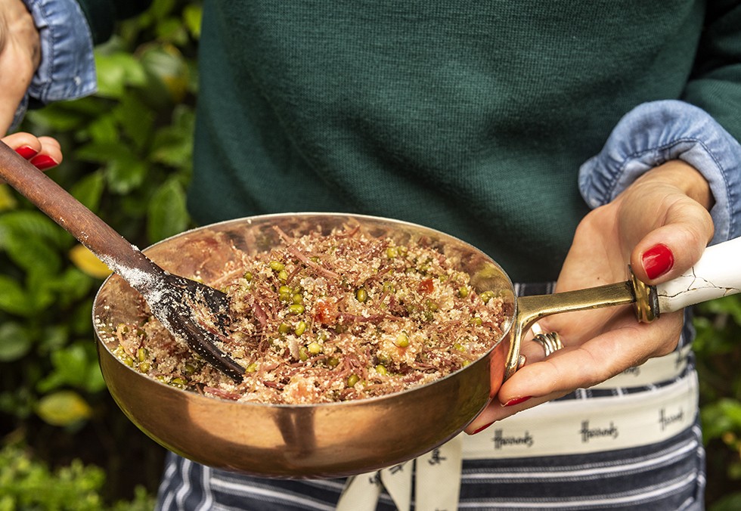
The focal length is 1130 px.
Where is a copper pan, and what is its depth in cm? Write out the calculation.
Pixel: (335, 421)
Opposite edges: (108, 383), (656, 311)
Size in pixels = sqrt((656 - 108)^2 + (383 - 311)^2) = 553 px
Physical size ≈ 24.1 cm
Depth = focal length * physical size / size in pixels = 1130 * 24.1 / 553 = 49.2 cm
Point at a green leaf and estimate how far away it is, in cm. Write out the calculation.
Pixel: (73, 368)
Opposite edges: (36, 387), (96, 357)
Size in pixels = sqrt((96 - 36)^2 + (387 - 357)^2) = 67 px
Physical size ≈ 5.9 cm
Depth = focal length * physical size / size in pixels = 1130 * 5.9 / 67 = 99.5 cm
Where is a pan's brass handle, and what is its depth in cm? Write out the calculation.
Pixel: (578, 304)
Opposite edges: (512, 329), (652, 287)
Size in pixels = sqrt((652 - 512)^2 + (329 - 287)^2) = 146 px
Physical size ≈ 6.9 cm
Depth = focal length * physical size / size in pixels = 1130 * 6.9 / 146 = 53.4 cm
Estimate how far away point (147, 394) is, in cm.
48.8
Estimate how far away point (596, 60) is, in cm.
63.4
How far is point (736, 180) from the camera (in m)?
0.614
